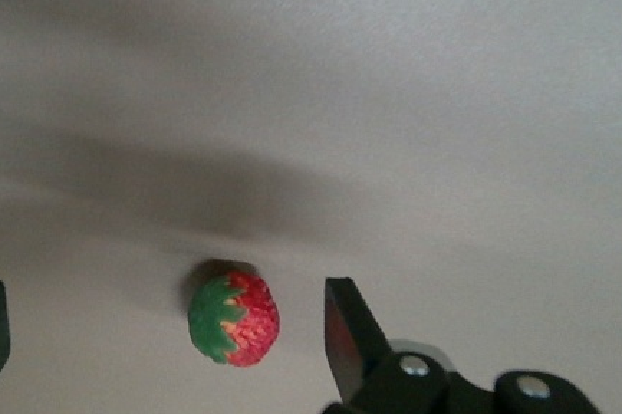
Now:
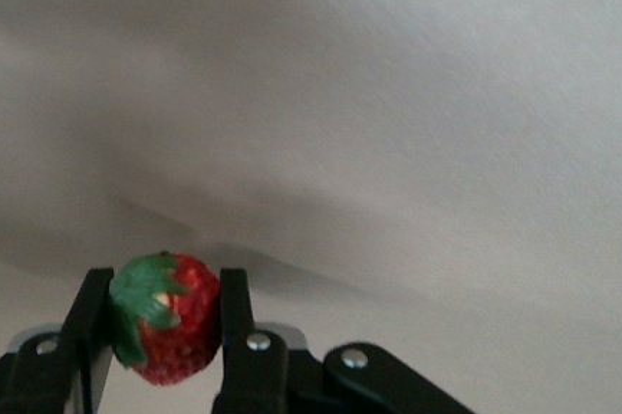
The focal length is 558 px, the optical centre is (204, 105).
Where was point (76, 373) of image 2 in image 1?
on the gripper
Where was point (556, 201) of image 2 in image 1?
[464, 205]
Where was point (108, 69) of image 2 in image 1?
[114, 143]
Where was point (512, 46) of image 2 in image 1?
[413, 95]
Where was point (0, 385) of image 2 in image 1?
on the gripper
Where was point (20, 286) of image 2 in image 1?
[57, 321]
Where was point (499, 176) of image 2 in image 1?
[418, 191]
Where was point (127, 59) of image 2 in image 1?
[127, 134]
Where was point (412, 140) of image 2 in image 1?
[350, 171]
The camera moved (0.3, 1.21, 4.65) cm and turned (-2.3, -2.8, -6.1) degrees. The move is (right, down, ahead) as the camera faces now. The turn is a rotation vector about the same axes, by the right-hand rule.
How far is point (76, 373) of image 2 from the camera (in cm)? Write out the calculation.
In image 1: it moves with the camera, so can't triangulate
Estimated depth ≈ 11.2 cm
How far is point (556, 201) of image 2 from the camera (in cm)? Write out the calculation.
In image 1: (464, 205)
Lens distortion: small
With the camera's turn undone = (464, 205) rotated by (2.3, 2.8, 6.1) degrees = (485, 213)
Disparity in x = 485 - 556 = -71 px
Pixels from centre = 485 - 204 = 281 px
Depth = (focal length × move right - pixels from centre × move ahead) / disparity = (558 × 0.3 - 281 × 4.65) / (-71) = (167.4 - 1306.65) / (-71) = -1139.25 / (-71) = 16.0 cm
